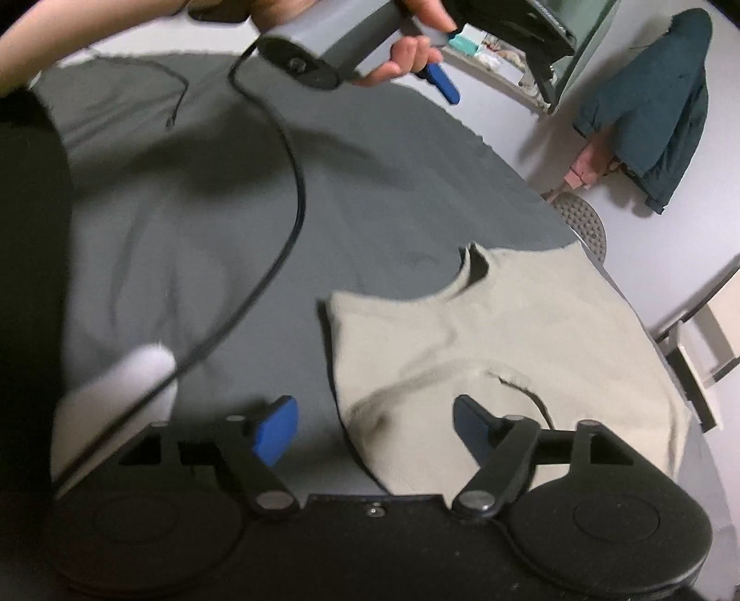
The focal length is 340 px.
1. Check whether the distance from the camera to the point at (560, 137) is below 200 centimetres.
Yep
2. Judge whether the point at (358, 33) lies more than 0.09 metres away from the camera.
Yep
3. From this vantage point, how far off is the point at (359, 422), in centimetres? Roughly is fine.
17
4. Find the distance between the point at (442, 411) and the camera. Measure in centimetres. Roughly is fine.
20
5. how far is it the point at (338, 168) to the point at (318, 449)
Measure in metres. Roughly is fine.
0.27
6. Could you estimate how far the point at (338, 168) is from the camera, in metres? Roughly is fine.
0.32
